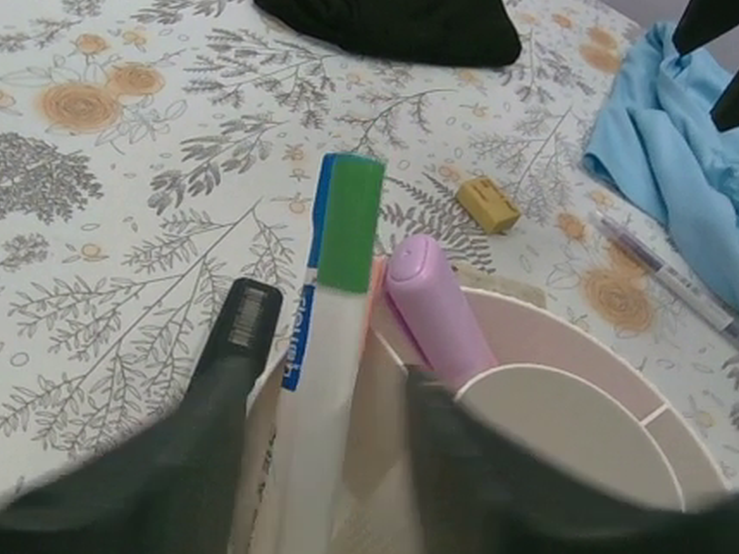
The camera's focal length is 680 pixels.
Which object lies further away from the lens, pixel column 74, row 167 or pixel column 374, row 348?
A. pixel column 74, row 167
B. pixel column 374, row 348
A
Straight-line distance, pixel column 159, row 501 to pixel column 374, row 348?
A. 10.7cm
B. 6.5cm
A
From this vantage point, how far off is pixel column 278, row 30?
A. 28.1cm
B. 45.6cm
B
